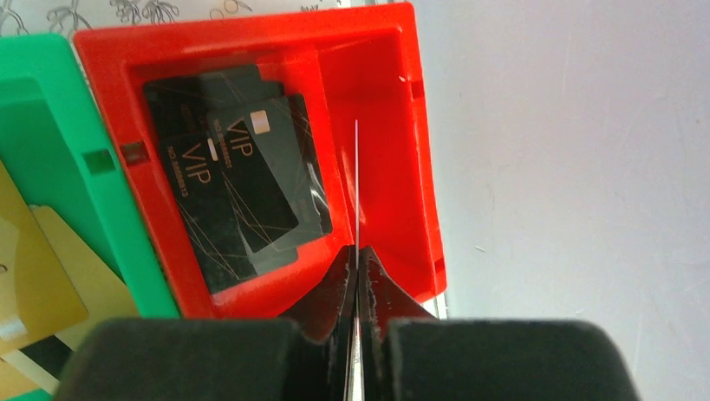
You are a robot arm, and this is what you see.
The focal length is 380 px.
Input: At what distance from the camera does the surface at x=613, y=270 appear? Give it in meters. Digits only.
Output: 0.221
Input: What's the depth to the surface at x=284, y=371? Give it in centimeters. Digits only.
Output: 3.1
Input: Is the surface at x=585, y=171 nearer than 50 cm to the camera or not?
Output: yes
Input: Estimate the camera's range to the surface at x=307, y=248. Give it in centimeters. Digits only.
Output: 23.1
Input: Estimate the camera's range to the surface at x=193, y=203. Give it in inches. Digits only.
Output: 7.5
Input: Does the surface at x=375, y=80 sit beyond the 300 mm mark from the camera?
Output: no
